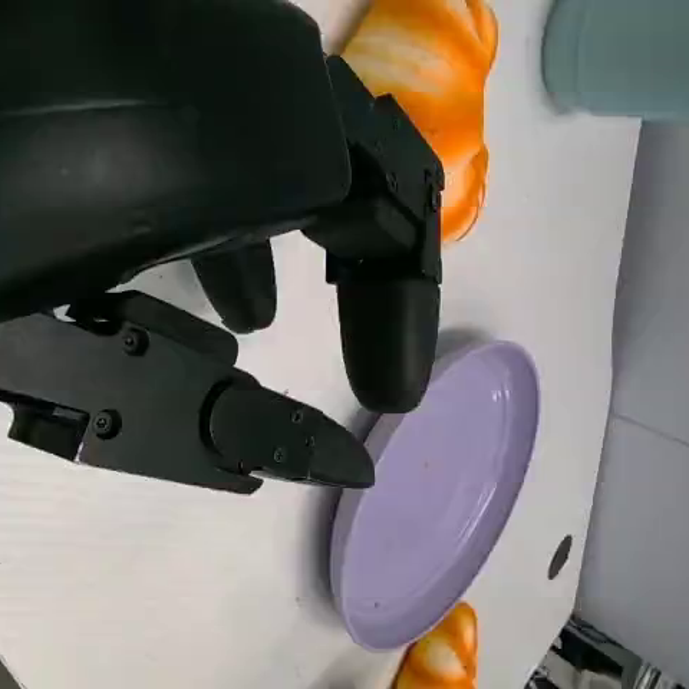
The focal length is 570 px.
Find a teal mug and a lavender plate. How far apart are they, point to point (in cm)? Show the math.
Teal mug: pixel (653, 59), depth ≈ 25.7 cm
Lavender plate: pixel (445, 495), depth ≈ 37.4 cm
Difference in the image plane ≈ 24.4 cm
Depth difference = 37.4 - 25.7 = 11.7 cm
Straight-line distance = √(difference in the image plane² + depth difference²) = √(24.4² + 11.7²) = 27.1 cm
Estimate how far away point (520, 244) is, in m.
0.351
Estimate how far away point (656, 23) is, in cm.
25.2
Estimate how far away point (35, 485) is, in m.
0.174
